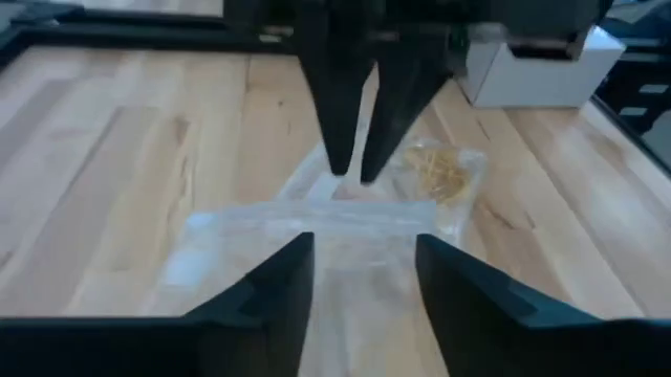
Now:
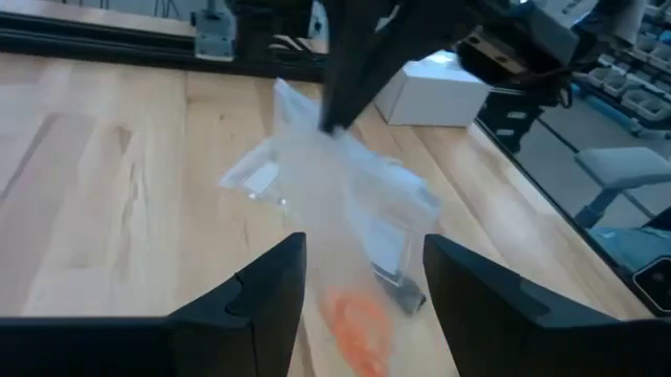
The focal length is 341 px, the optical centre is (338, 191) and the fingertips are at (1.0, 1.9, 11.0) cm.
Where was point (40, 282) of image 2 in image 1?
[84, 283]
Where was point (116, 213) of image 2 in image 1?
[164, 211]
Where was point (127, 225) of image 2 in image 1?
[171, 225]
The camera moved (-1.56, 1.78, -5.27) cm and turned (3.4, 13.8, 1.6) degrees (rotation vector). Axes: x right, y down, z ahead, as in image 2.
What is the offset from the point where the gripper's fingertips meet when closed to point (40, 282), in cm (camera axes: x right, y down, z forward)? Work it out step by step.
In image 1: (84, 283)
Lens distortion: small
With the camera's turn undone = (84, 283) rotated by (-3.4, -13.8, -1.6) degrees = (-80, 343)
Shift in x = -80 − 40 = -120 px
Pixels from centre = -80 − 338 = -418 px
Depth = (focal length × move right − pixels from centre × move ahead) ÷ shift = (341 × (-1.56) − (-418) × (-5.27)) ÷ (-120) = (-531.96 − 2202.86) ÷ (-120) = -2734.82 ÷ (-120) = 22.8 cm
Right of the camera ≈ -20.2 cm
Down from the camera ≈ 6.2 cm
From the fingertips = (right, down, depth) − fingertips = (-20.2, 6.2, 22.8) − (1.0, 1.9, 11.0) = (-21.2, 4.3, 11.8) cm
Between the fingers? no
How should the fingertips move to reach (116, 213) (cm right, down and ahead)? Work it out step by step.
In image 1: (164, 211)
Lens distortion: small
With the camera's turn undone = (164, 211) rotated by (-3.4, -13.8, -1.6) degrees = (43, 244)
Shift in x = 43 − 116 = -73 px
Pixels from centre = 43 − 338 = -295 px
Depth = (focal length × move right − pixels from centre × move ahead) ÷ shift = (341 × (-1.56) − (-295) × (-5.27)) ÷ (-73) = (-531.96 − 1554.65) ÷ (-73) = -2086.61 ÷ (-73) = 28.6 cm
Right of the camera ≈ -18.8 cm
Down from the camera ≈ 1.8 cm
From the fingertips = (right, down, depth) − fingertips = (-18.8, 1.8, 28.6) − (1.0, 1.9, 11.0) = (-19.8, -0.1, 17.6) cm
Between the fingers? no
